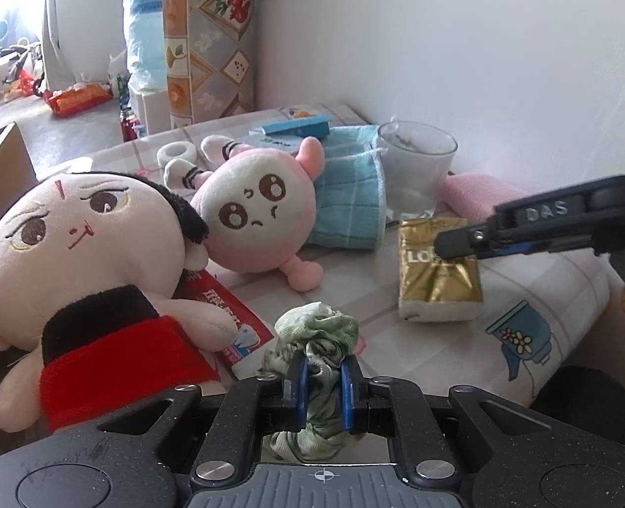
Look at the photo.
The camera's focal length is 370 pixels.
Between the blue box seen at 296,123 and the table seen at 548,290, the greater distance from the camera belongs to the blue box.
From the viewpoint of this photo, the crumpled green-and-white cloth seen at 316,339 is 12.1 centimeters away.
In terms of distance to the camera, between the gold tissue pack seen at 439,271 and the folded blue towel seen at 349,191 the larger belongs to the folded blue towel.
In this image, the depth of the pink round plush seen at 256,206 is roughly 23.7 centimeters.
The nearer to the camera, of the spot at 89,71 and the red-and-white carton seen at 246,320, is the red-and-white carton seen at 246,320.
